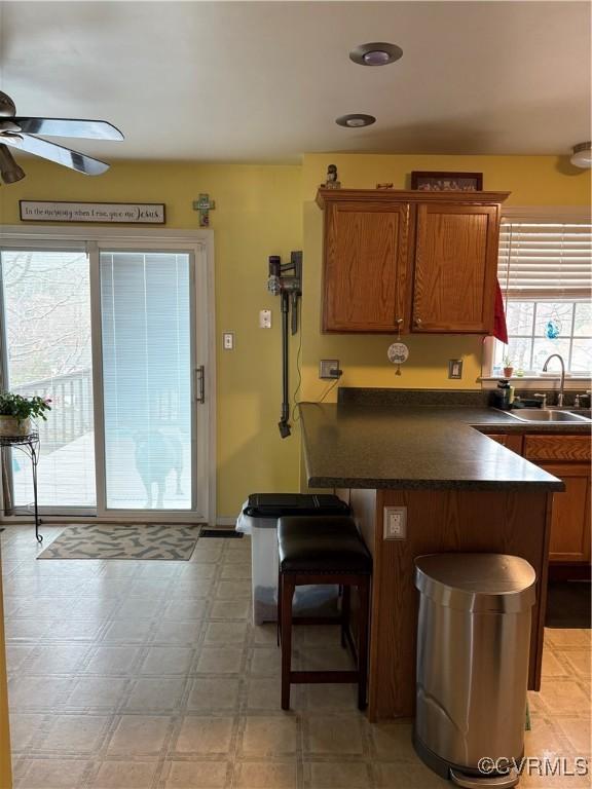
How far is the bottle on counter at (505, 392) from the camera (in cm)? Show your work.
Opposite edges: (503, 378), (504, 410)
True size ≈ 19.6 cm
Size in the image = sqrt((504 - 503)^2 + (410 - 378)^2) = 32 px
Focal length ≈ 570 px
Distance from the camera = focal length * true size / size in the image = 570 * 19.6 / 32 = 349.1 cm
